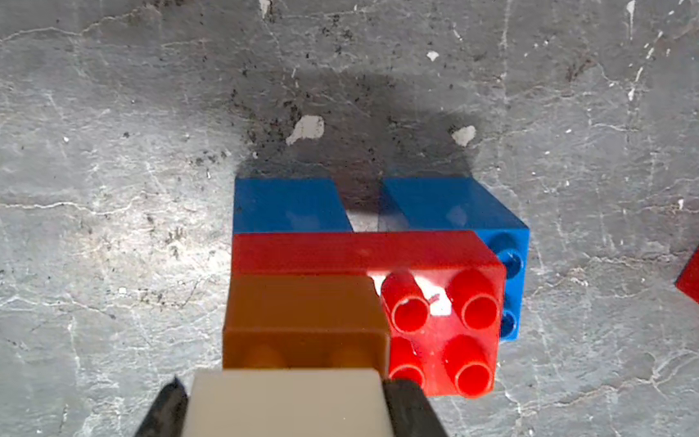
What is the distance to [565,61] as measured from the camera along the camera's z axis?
18.0 cm

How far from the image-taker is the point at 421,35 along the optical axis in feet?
0.551

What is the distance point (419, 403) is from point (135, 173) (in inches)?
4.49

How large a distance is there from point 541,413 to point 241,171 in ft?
0.470

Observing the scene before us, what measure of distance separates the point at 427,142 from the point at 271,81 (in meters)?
0.054

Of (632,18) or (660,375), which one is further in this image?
(660,375)

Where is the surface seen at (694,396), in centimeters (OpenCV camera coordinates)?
(13.0, 6.0, 24.0)

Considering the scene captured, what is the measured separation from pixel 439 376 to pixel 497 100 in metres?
0.085

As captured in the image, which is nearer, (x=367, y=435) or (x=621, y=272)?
(x=367, y=435)

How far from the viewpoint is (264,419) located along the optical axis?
8.5 cm

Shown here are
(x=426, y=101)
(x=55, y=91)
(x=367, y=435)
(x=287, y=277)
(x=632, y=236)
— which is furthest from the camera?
(x=632, y=236)

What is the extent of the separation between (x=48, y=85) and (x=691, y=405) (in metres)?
0.257

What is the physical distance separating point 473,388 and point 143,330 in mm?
108

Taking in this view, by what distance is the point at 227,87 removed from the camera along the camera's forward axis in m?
0.162

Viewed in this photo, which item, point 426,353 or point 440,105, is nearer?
point 426,353

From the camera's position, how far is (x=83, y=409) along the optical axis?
0.193 metres

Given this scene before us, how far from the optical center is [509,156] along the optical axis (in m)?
0.188

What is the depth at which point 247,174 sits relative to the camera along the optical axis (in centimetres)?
17.4

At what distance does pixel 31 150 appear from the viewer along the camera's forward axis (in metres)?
0.157

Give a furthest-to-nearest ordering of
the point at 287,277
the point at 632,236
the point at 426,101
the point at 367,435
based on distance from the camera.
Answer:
the point at 632,236 → the point at 426,101 → the point at 287,277 → the point at 367,435

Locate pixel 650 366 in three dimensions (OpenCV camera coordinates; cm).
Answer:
(11.0, 4.8, 23.1)

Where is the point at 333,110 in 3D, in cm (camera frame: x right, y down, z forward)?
(-0.6, -3.3, 17.1)

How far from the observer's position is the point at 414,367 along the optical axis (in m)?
0.135
